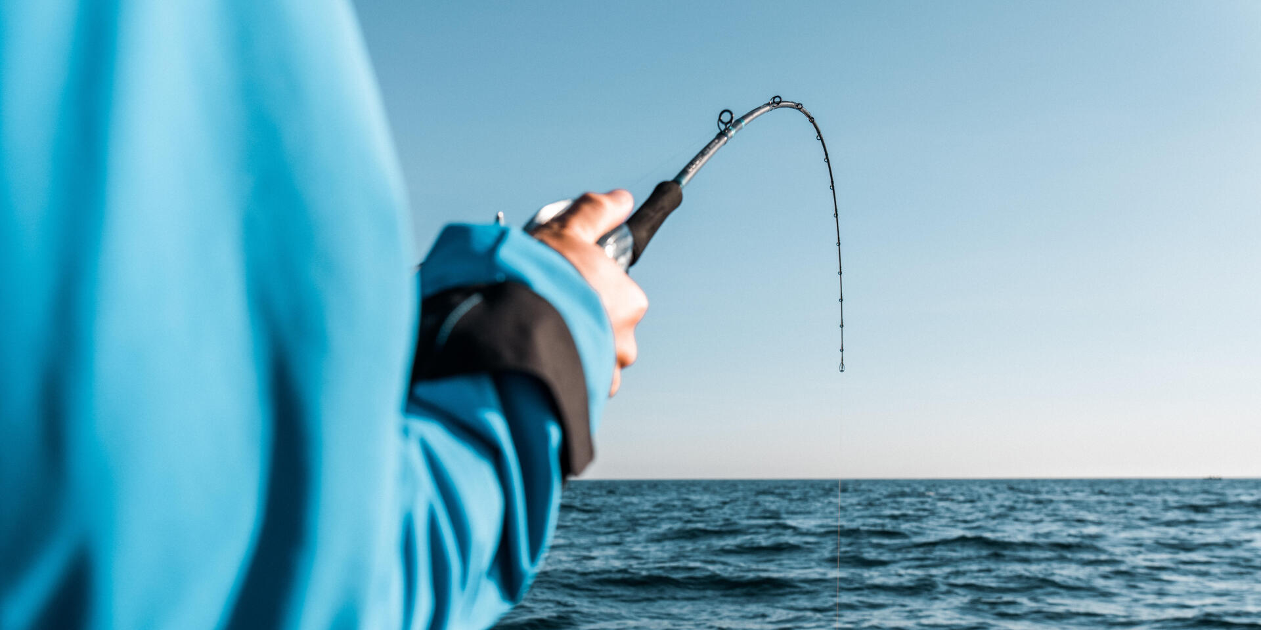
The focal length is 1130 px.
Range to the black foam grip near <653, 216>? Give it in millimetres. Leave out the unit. 907
